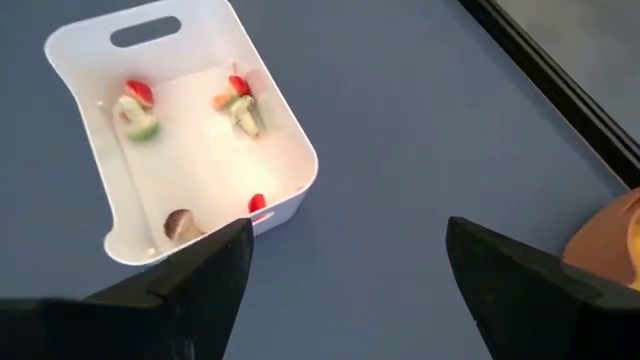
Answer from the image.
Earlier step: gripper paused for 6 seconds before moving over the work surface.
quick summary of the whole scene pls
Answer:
A white plastic bin sits on a dark blue-grey surface at the left, with a few small red, green, cream and brown pieces inside. Two black gripper fingers come in from the bottom edge. Part of an orange-brown container shows at the right edge, and a black strip runs across the upper right corner.
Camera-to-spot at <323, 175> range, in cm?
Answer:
The camera is 30.4 cm from the spot at <323, 175>.
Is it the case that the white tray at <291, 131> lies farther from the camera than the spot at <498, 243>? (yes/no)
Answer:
Yes
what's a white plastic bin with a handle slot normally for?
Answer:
Holding and carrying small items
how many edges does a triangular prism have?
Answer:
Nine edges
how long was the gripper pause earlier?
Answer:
The gripper paused for 6 seconds.
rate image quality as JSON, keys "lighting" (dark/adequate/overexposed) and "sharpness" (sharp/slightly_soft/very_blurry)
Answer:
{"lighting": "adequate", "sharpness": "slightly_soft"}
